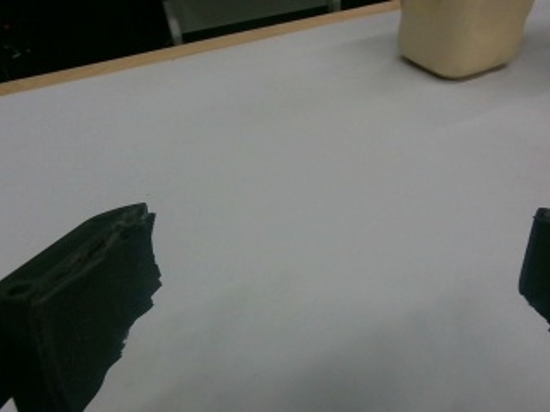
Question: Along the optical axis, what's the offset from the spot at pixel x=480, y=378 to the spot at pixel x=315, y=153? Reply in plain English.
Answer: by 0.113 metres

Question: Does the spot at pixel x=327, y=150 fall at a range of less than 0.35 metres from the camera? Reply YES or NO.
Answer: YES

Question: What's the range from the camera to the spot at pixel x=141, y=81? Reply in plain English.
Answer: It's 0.355 metres away.

